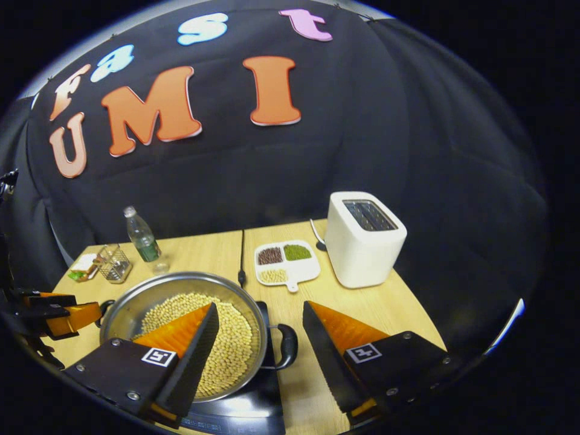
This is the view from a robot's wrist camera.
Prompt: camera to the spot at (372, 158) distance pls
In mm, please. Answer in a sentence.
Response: The z-distance from the camera to the spot at (372, 158) is 644 mm.

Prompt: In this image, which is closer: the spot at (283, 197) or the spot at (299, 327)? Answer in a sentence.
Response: Comparing the spot at (283, 197) with the spot at (299, 327), the nearer to the camera is the spot at (299, 327).

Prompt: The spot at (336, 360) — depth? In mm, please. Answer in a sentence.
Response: The spot at (336, 360) appears at a camera distance of 66 mm.

